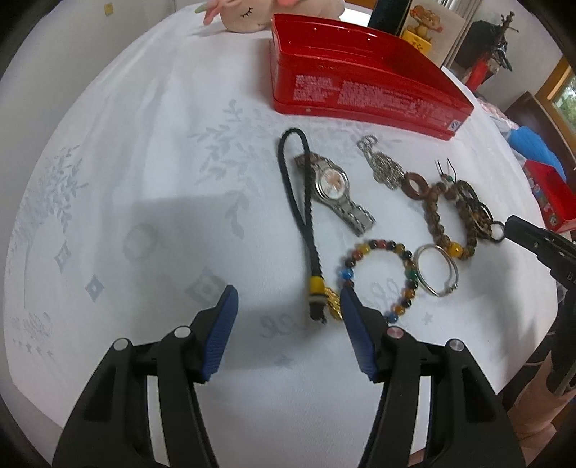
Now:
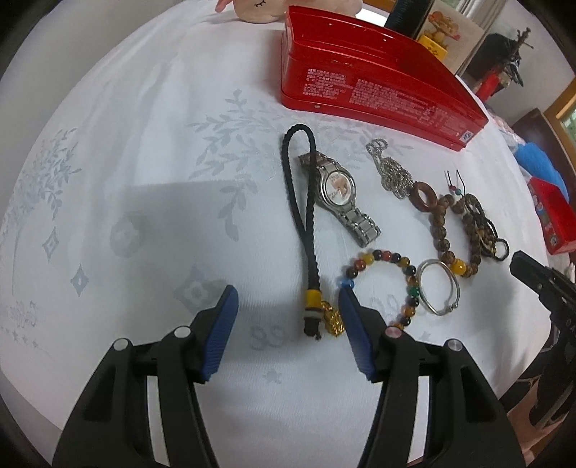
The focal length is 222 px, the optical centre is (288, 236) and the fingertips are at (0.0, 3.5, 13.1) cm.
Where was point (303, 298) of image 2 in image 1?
[307, 288]
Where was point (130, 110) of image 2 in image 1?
[131, 125]
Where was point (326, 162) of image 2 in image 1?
[320, 161]
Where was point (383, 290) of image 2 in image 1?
[382, 276]
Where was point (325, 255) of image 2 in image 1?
[325, 245]
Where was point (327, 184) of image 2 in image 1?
[322, 181]
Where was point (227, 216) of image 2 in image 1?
[232, 216]
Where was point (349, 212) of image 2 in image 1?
[344, 205]
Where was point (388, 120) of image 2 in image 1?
[376, 117]
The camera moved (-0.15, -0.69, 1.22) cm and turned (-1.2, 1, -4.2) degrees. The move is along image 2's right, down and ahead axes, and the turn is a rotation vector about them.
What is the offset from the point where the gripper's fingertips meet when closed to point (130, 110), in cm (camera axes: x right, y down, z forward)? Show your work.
Same point in image 1: (131, 125)
Lens distortion: too large to triangulate
Estimated depth ≈ 16.4 cm
Right of the camera ≈ -17.2 cm
Down from the camera ≈ -13.7 cm
Offset = (right, down, depth) - fingertips = (-17.2, -13.7, 16.4) - (0.0, 3.5, 13.1) = (-17.2, -17.2, 3.3) cm
Would closing now pinch that exact spot? no
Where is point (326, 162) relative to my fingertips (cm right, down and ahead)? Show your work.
Same point in image 1: (320, 161)
Lens distortion: small
With the camera's turn undone = (320, 161) rotated by (1.2, -1, 4.2) degrees = (322, 158)
Disparity in x = 322 - 326 = -4 px, too small to triangulate
Estimated depth ≈ 14.7 cm
Right of the camera ≈ 2.6 cm
Down from the camera ≈ -5.2 cm
Offset = (right, down, depth) - fingertips = (2.6, -5.2, 14.7) - (0.0, 3.5, 13.1) = (2.6, -8.7, 1.6) cm
Would closing now pinch that exact spot? no
